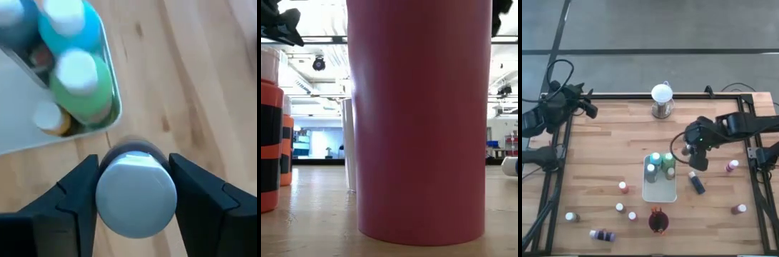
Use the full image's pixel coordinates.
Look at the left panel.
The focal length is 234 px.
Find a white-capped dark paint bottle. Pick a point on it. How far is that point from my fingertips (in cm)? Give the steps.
Where the fingertips would meet: at (139, 166), depth ~ 10.9 cm
White-capped dark paint bottle: at (135, 187), depth ~ 8.0 cm
Forward = object depth - fingertip depth = 8.0 - 10.9 = -2.9 cm
Right of the fingertips ~ -0.4 cm
Down from the fingertips ~ 0.2 cm
Straight-line distance = sqrt(forward**2 + right**2 + down**2) = sqrt((-2.9)**2 + (-0.4)**2 + 0.2**2) = 2.9 cm
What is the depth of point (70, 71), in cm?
15.7
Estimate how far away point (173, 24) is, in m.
0.341
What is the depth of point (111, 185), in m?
0.080
